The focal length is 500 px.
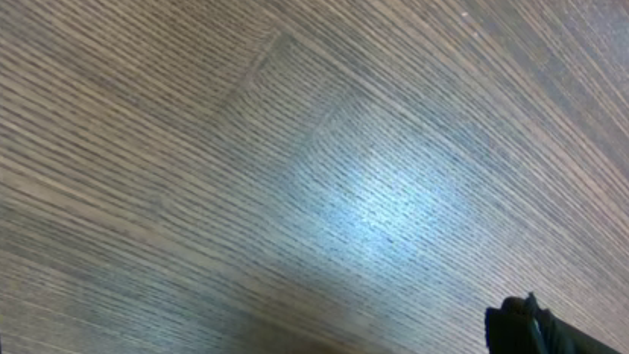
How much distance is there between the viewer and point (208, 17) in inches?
6.21

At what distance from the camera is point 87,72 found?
5.85 inches

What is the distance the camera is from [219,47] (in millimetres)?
163

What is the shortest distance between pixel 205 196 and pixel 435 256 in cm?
12.1

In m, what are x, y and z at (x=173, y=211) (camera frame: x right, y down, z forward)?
(-0.053, 0.013, 0.181)

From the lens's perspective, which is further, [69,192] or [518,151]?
[518,151]

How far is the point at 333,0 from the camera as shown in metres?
0.17

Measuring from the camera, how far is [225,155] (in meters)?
0.18

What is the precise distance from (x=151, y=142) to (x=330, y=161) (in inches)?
2.83

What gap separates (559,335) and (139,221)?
0.14 m

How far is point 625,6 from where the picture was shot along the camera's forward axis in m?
0.23

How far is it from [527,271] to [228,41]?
20.7 cm

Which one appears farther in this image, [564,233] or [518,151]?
[564,233]

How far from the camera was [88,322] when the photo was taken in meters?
0.18

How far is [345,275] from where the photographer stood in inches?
9.03

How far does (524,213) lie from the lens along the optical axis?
26.1 cm

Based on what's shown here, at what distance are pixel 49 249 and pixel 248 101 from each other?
0.09 m

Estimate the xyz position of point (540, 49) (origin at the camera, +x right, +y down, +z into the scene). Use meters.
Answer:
(0.095, -0.055, 0.221)

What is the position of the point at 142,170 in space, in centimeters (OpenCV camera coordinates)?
(-6.1, -0.2, 16.9)

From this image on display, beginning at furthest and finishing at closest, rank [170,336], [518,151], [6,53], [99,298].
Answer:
[518,151]
[170,336]
[99,298]
[6,53]

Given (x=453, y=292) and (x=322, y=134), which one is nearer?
(x=322, y=134)

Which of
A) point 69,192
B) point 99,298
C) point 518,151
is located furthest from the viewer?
point 518,151

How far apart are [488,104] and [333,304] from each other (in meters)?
0.11
